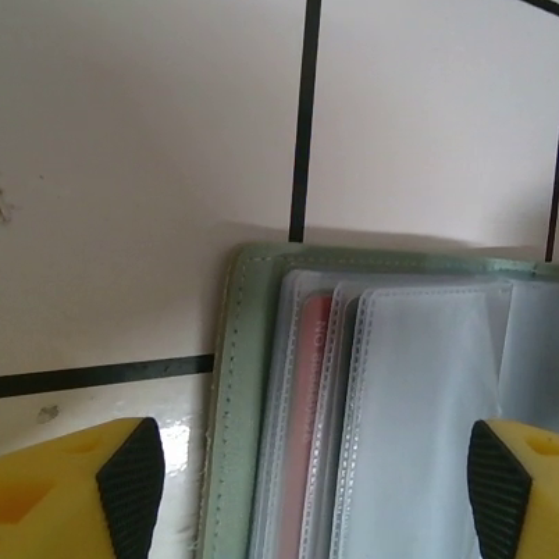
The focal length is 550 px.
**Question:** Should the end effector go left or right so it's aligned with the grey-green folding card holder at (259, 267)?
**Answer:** Hmm, left.

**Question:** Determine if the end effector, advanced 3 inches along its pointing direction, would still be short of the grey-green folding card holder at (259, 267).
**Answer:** No.

